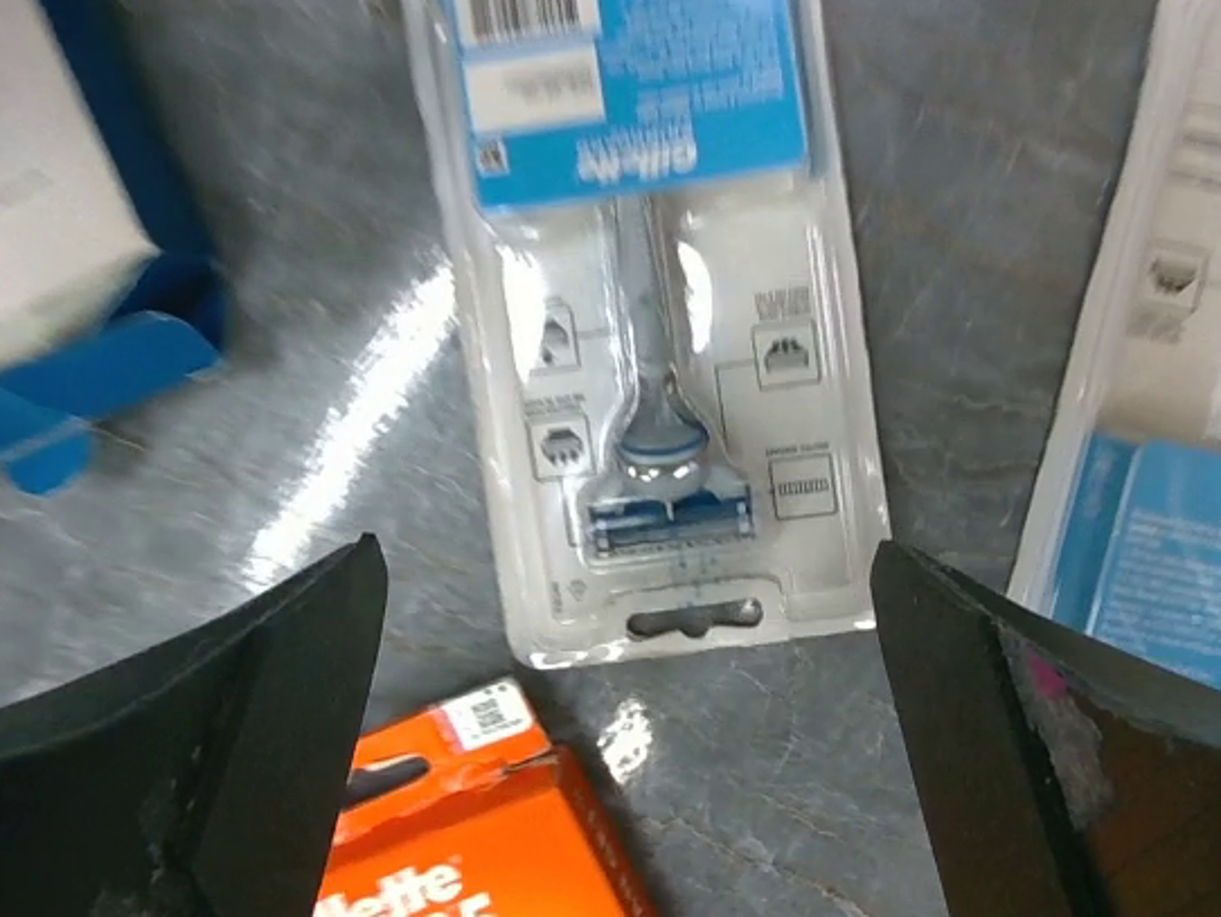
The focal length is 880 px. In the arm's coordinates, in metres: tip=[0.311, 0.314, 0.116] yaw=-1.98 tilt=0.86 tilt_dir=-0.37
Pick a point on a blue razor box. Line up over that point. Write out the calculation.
Blue razor box: at (23, 417)
Where the gripper would land: (645, 518)
Error right in the image ≈ -0.153 m
Error up in the image ≈ 0.028 m
Image right, in the arm's axes = (cos(yaw), sin(yaw)) = (cos(-1.98), sin(-1.98)) = (-0.398, -0.917)
Image up, in the arm's axes = (-sin(yaw), cos(yaw)) = (0.917, -0.398)
Move = error right × image right + error up × image up = -0.153 × (-0.398, -0.917) + 0.028 × (0.917, -0.398) = (0.087, 0.129) m
Goal = tip + move = (0.311, 0.314) + (0.087, 0.129) = (0.398, 0.443) m
Distance to move = √(0.087² + 0.129²) = 0.156 m
Lined up already (within 0.02 m)? 0.156 ≥ 0.02, so no
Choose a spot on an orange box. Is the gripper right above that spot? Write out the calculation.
Orange box: at (478, 866)
Where the gripper would land: (645, 518)
Error right in the image ≈ -0.043 m
Error up in the image ≈ -0.087 m
Image right, in the arm's axes = (cos(yaw), sin(yaw)) = (cos(-1.98), sin(-1.98)) = (-0.398, -0.917)
Image up, in the arm's axes = (-sin(yaw), cos(yaw)) = (0.917, -0.398)
Move = error right × image right + error up × image up = -0.043 × (-0.398, -0.917) + (-0.087) × (0.917, -0.398) = (-0.063, 0.074) m
Goal = tip + move = (0.311, 0.314) + (-0.063, 0.074) = (0.248, 0.388) m
Distance to move = √((-0.063)² + 0.074²) = 0.097 m
Lined up (within 0.02 m)? 0.097 ≥ 0.02, so no
